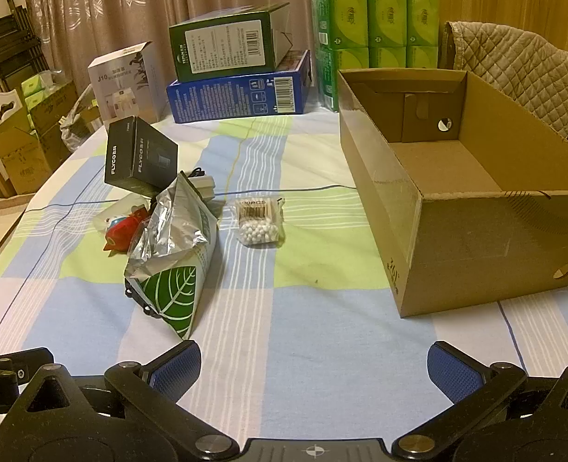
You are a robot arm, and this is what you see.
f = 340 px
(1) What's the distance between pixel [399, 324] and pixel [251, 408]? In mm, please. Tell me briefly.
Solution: Straight line: 145 mm.
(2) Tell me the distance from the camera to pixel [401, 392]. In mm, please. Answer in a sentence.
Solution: That's 234 mm.
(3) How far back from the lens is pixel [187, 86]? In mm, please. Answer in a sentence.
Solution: The camera is 651 mm from pixel [187, 86].
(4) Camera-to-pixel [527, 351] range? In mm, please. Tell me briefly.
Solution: Approximately 238 mm.
